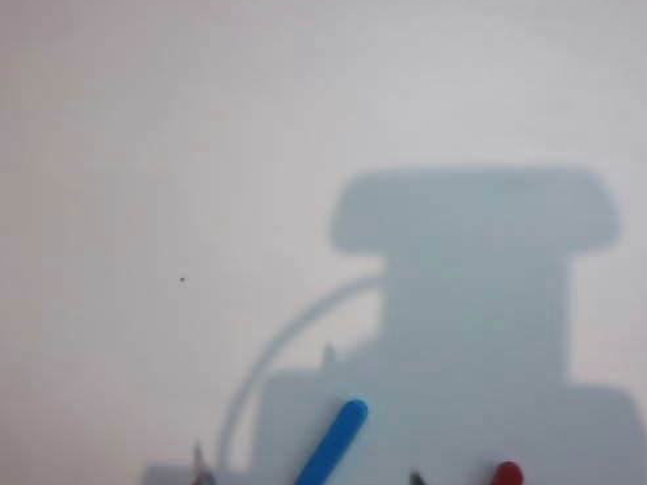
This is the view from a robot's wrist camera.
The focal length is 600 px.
Q: I'd like the distance from the camera to the blue bar at (330, 450).
A: 17.4 centimetres
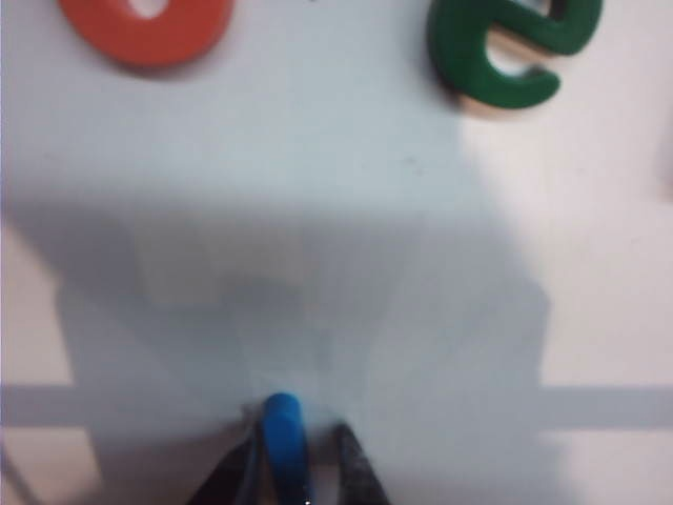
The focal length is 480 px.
Q: I'd like the distance from the camera to the light blue bar at (283, 431).
A: 8.1 centimetres
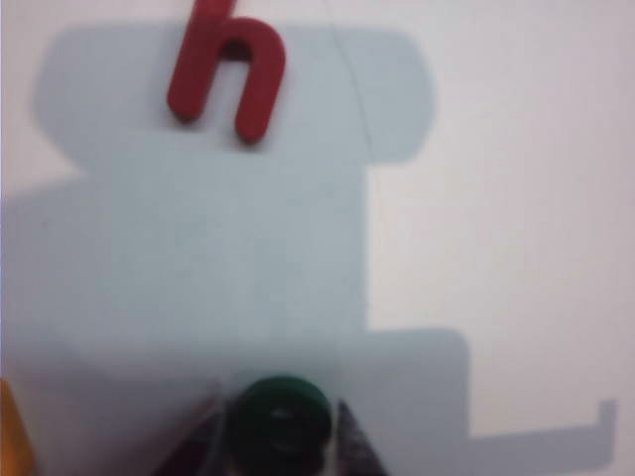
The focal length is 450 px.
Q: I'd like the distance from the camera to the dark green rounded letter at (280, 421).
A: 9.9 centimetres
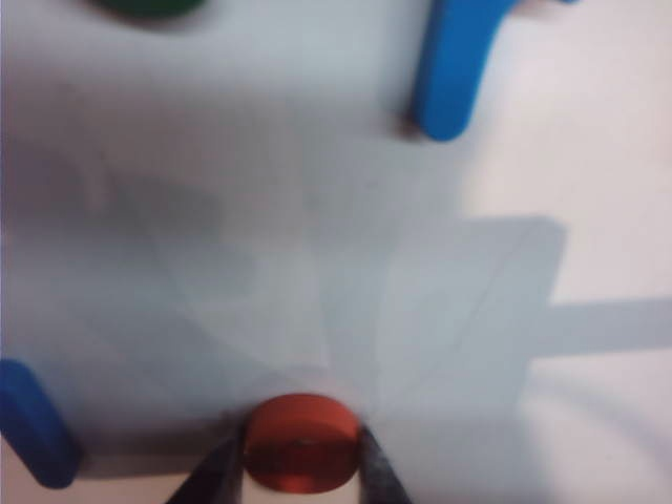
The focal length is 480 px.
Q: I'd like the distance from the camera to point (626, 207).
A: 7.3 centimetres
